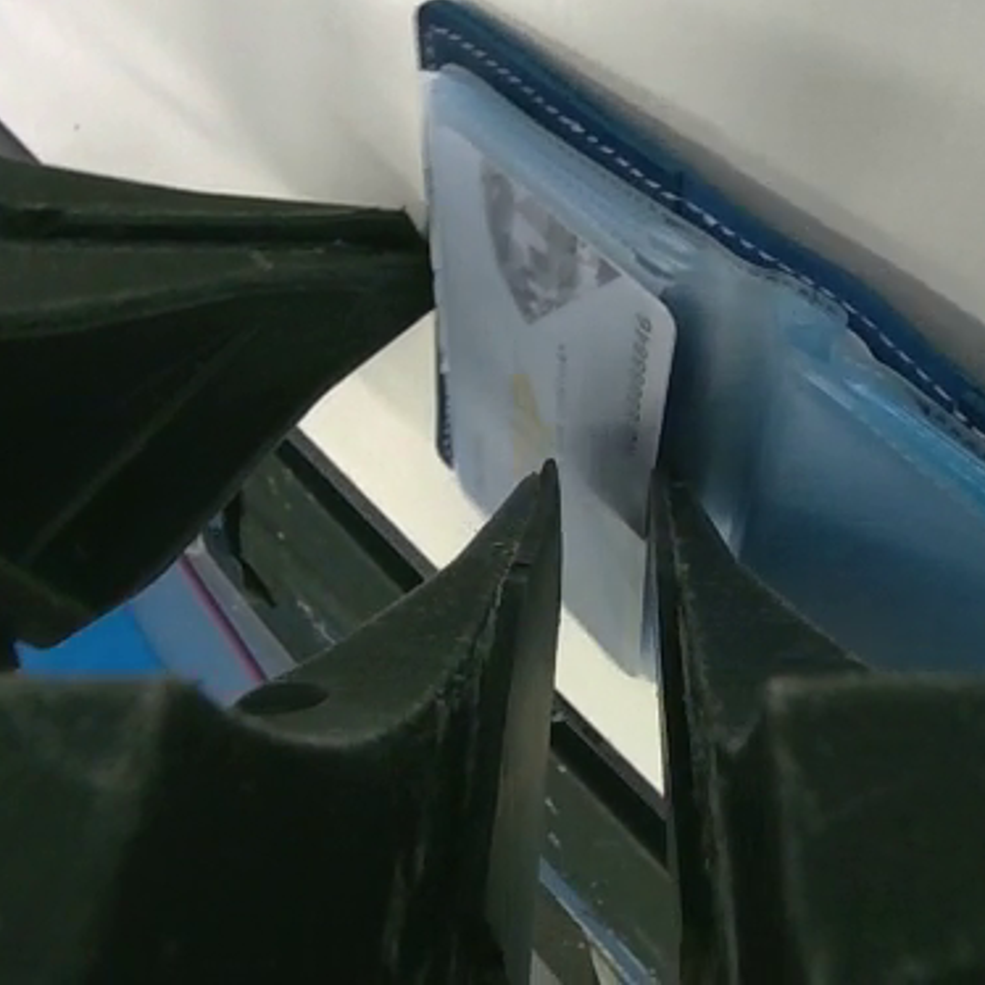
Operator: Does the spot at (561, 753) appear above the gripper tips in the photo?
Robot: no
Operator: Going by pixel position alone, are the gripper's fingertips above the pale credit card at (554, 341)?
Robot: no
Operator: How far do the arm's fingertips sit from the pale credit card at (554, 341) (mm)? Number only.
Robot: 23
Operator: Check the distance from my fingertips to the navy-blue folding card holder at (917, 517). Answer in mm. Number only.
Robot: 49
